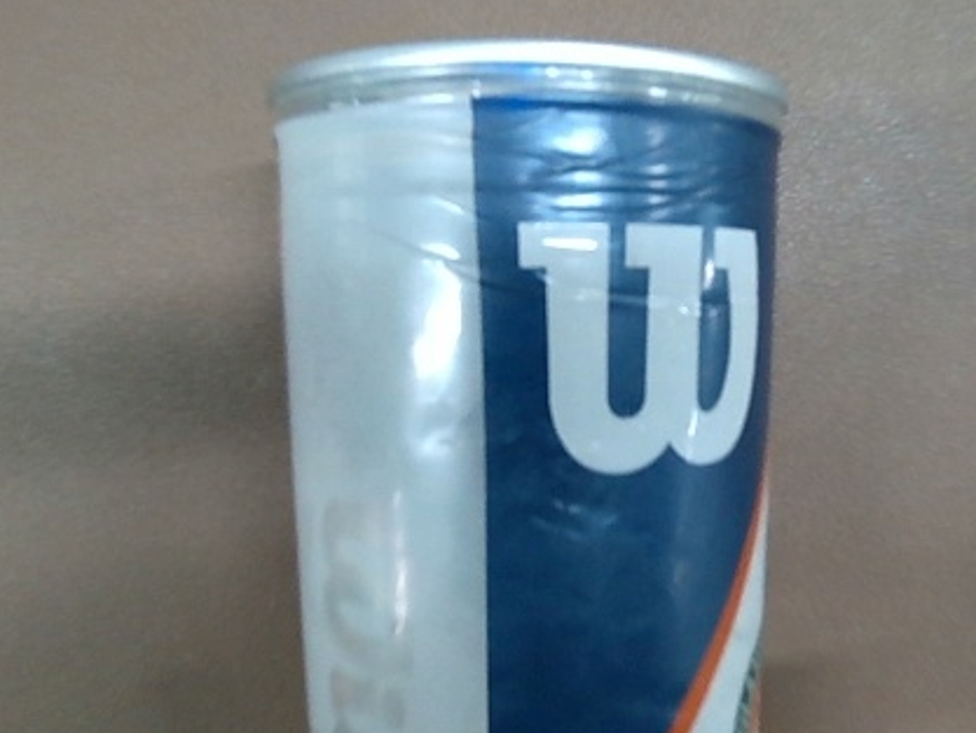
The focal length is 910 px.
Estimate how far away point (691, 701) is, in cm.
11.9
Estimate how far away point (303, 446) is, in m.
0.12
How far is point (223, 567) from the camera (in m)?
0.18
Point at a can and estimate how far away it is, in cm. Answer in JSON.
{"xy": [532, 223], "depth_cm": 10.3}
